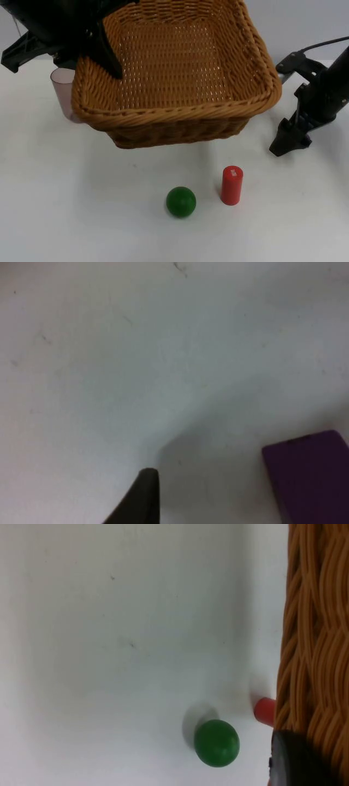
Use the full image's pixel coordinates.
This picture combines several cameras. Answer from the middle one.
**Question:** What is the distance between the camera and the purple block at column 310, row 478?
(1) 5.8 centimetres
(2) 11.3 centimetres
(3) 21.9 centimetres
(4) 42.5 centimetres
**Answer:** (2) 11.3 centimetres

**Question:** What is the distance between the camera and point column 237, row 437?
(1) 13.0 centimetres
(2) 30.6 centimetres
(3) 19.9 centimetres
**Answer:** (1) 13.0 centimetres

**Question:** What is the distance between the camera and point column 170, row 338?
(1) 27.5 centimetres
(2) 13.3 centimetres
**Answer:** (2) 13.3 centimetres

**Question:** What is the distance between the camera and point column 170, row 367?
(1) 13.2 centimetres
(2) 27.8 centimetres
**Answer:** (1) 13.2 centimetres

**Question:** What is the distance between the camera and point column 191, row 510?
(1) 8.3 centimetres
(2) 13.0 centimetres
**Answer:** (2) 13.0 centimetres

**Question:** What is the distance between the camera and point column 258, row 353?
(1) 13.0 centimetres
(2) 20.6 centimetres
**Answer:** (1) 13.0 centimetres

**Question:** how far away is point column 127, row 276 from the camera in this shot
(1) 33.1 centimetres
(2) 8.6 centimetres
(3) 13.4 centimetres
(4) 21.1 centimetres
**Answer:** (3) 13.4 centimetres

